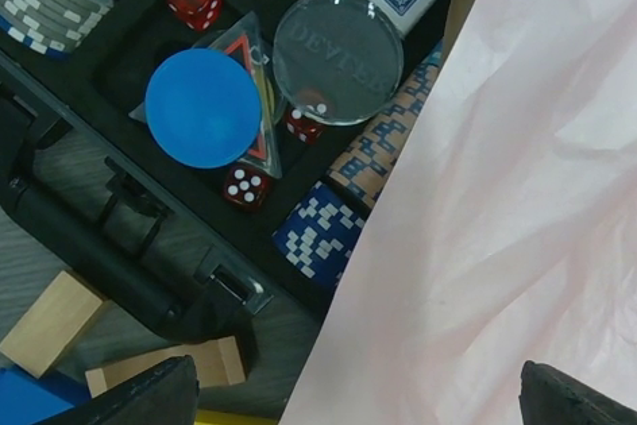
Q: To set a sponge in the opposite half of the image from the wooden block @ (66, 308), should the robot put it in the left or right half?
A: Right.
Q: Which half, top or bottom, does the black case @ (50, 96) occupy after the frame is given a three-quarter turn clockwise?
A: Bottom.
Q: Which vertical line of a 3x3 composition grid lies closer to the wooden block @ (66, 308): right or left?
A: Left.
